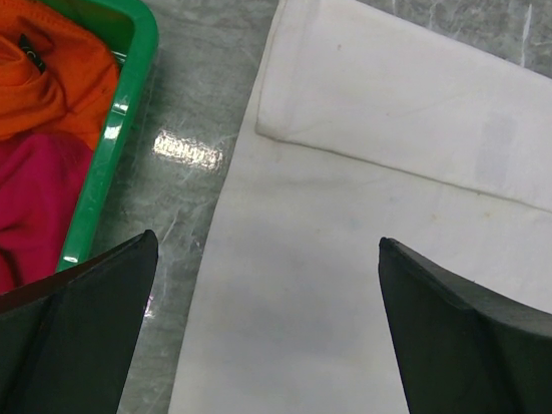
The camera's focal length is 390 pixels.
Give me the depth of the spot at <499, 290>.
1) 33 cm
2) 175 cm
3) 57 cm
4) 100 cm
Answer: 1
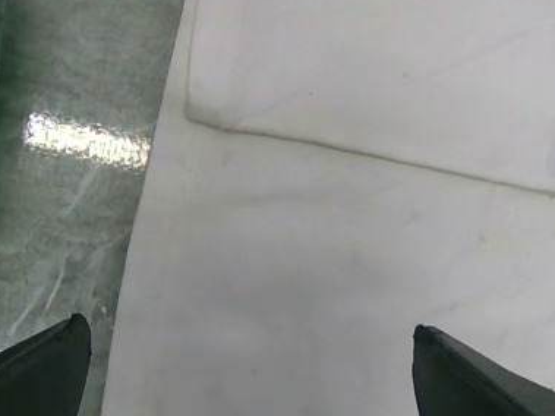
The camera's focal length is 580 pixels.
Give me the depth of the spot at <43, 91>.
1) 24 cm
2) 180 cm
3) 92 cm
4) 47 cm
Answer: 1
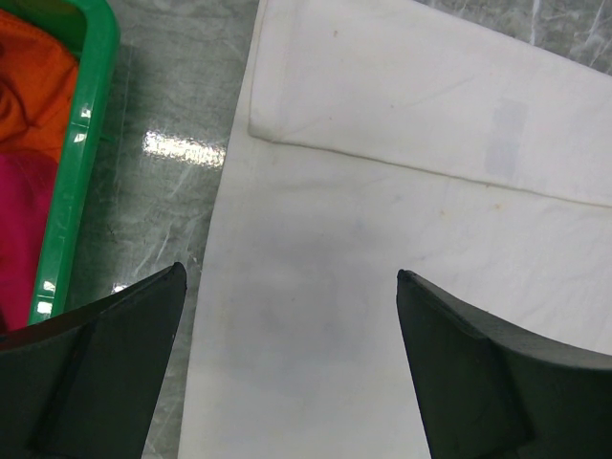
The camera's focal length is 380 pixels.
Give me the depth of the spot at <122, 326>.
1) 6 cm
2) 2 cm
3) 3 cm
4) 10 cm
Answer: 4
